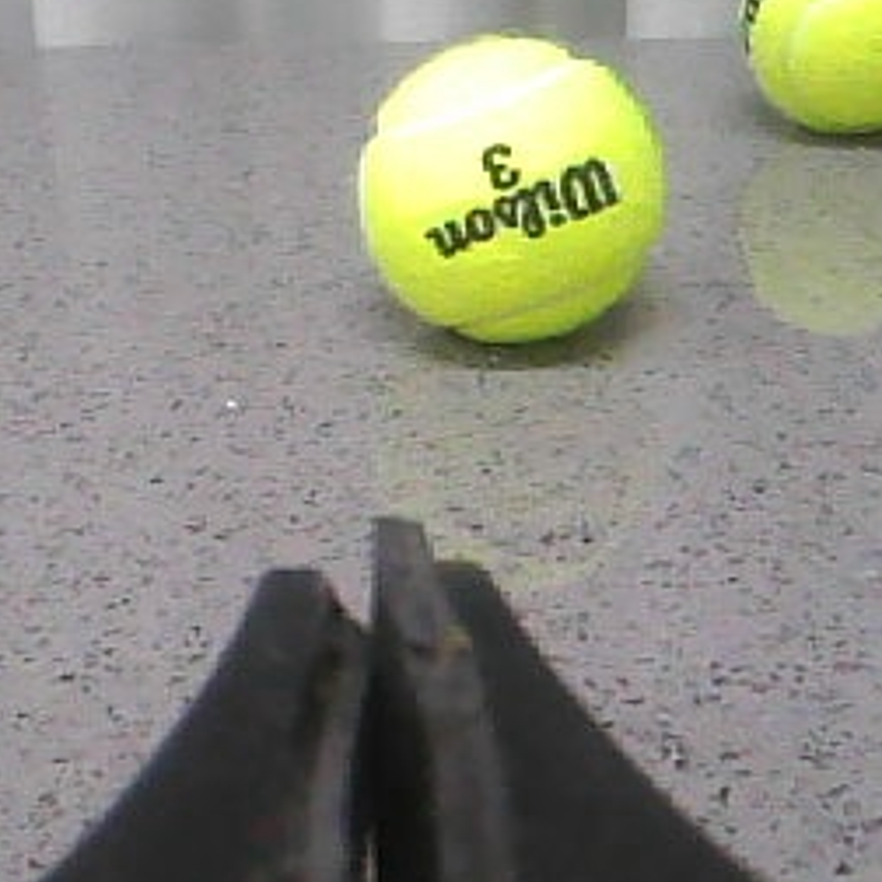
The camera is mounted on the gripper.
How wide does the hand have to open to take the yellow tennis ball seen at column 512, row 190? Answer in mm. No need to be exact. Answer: 69 mm
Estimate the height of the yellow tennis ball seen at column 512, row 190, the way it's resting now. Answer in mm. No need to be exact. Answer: 66 mm
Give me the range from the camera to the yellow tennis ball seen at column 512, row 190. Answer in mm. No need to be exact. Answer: 373 mm
